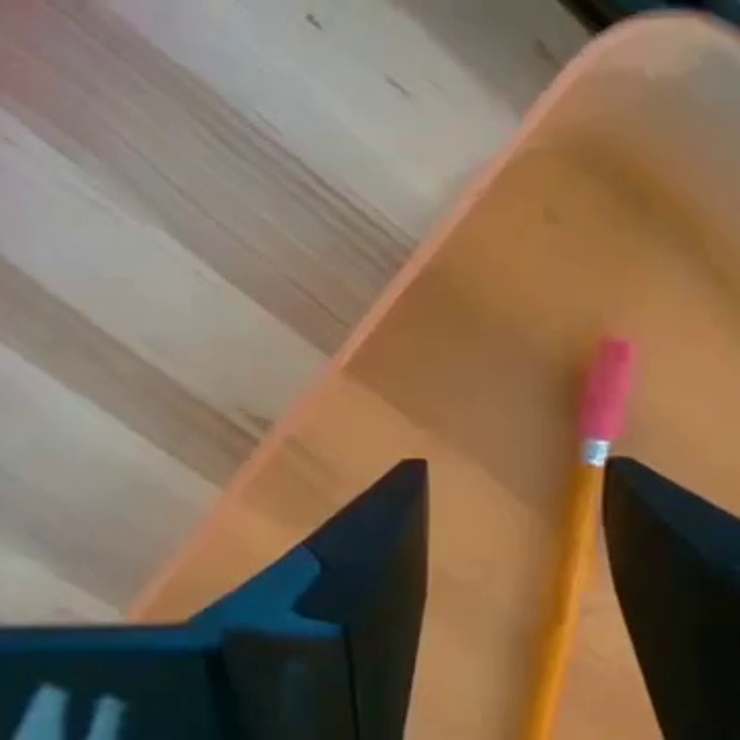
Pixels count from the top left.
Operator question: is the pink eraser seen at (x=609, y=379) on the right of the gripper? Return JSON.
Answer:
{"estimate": true}
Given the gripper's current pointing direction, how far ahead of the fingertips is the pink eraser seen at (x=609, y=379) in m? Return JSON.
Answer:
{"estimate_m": 0.065}
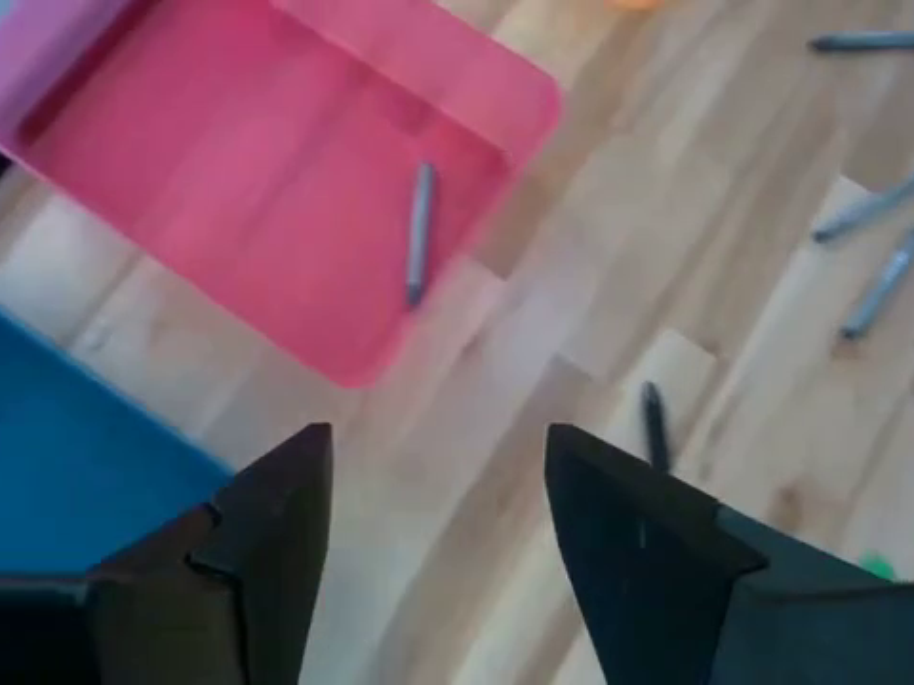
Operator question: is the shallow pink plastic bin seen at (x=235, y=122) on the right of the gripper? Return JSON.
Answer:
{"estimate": false}
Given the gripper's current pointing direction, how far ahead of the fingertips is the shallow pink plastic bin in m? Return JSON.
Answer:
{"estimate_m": 0.290}
